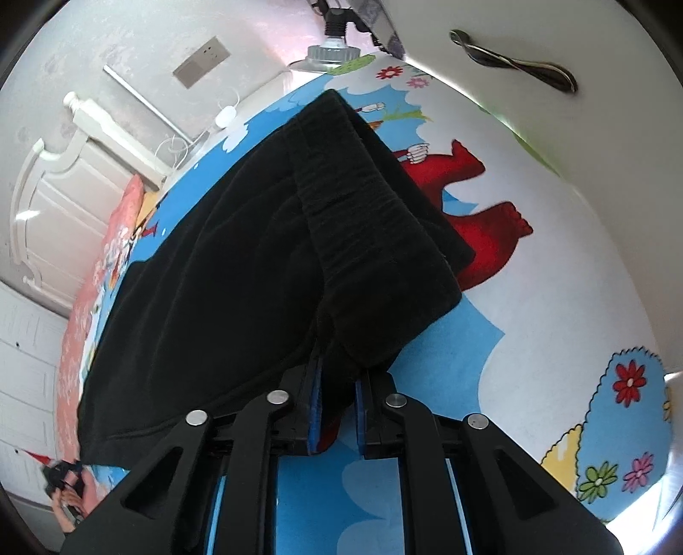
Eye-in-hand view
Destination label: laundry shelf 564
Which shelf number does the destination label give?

564

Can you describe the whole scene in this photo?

A black two-jawed gripper is at a piece of dark fabric lying on a surface with a colorful cartoon print of blue shapes, red figures and flowers. A white headboard and pinkish bedding are on the left, with white panelled doors below them. A white panel with a curved metal handle is at the upper right.

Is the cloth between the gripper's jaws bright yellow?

No, it's black.

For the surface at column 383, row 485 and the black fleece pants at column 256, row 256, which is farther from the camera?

The black fleece pants at column 256, row 256

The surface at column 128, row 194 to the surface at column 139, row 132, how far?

Roughly 224 mm

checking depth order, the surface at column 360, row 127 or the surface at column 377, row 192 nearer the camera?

The surface at column 377, row 192

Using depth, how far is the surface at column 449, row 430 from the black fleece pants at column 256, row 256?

Roughly 136 mm

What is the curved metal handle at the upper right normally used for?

Pulling something open or shut

